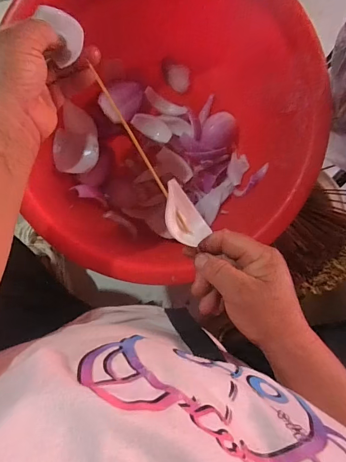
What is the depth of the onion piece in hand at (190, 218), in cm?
30.4
